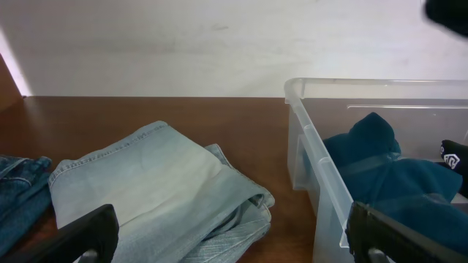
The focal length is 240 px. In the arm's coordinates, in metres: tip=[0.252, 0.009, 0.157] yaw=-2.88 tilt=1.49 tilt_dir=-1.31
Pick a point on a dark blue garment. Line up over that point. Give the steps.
Dark blue garment: pixel (25, 194)
Where the gripper would land: below the picture
Error right in the picture ≈ -0.247 m
Error up in the picture ≈ 0.136 m
Picture right, in the arm's axes = (cos(yaw), sin(yaw)) = (cos(-2.88), sin(-2.88)) = (-0.966, -0.259)
Picture up, in the arm's axes = (-sin(yaw), cos(yaw)) = (0.259, -0.966)
Move = error right × picture right + error up × picture up = -0.247 × (-0.966, -0.259) + 0.136 × (0.259, -0.966) = (0.274, -0.067) m
Goal = tip + move = (0.252, 0.009) + (0.274, -0.067) = (0.526, -0.058) m
Length of the move = √(0.274² + (-0.067)²) = 0.282 m
Lined up before the move (within 0.02 m)? 0.282 ≥ 0.02, so no
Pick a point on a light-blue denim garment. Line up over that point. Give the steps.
Light-blue denim garment: pixel (191, 207)
Where the gripper would land: below the picture
Error right in the picture ≈ -0.047 m
Error up in the picture ≈ 0.120 m
Picture right, in the arm's axes = (cos(yaw), sin(yaw)) = (cos(-2.88), sin(-2.88)) = (-0.966, -0.259)
Picture up, in the arm's axes = (-sin(yaw), cos(yaw)) = (0.259, -0.966)
Move = error right × picture right + error up × picture up = -0.047 × (-0.966, -0.259) + 0.120 × (0.259, -0.966) = (0.076, -0.104) m
Goal = tip + move = (0.252, 0.009) + (0.076, -0.104) = (0.328, -0.095) m
Length of the move = √(0.076² + (-0.104)²) = 0.129 m
Lined up before the move (within 0.02 m)? 0.129 ≥ 0.02, so no
